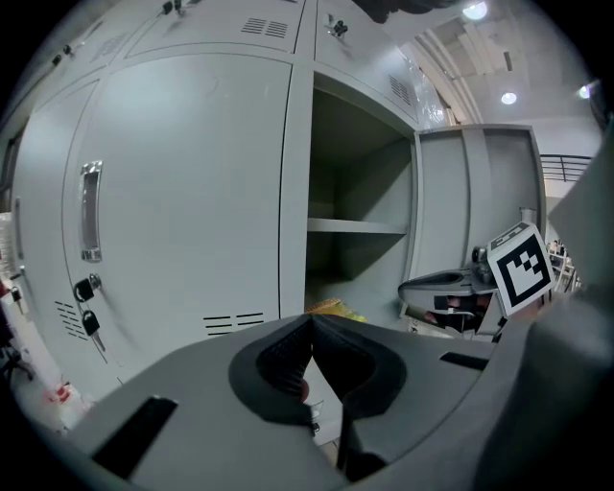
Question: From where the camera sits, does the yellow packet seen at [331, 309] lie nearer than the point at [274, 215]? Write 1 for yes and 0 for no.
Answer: 0

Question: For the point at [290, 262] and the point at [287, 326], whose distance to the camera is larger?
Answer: the point at [290, 262]

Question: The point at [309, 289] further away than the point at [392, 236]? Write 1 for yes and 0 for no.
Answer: 1

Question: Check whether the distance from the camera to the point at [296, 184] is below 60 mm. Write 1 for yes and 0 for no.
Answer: 0

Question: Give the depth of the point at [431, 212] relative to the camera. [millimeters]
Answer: 236 mm

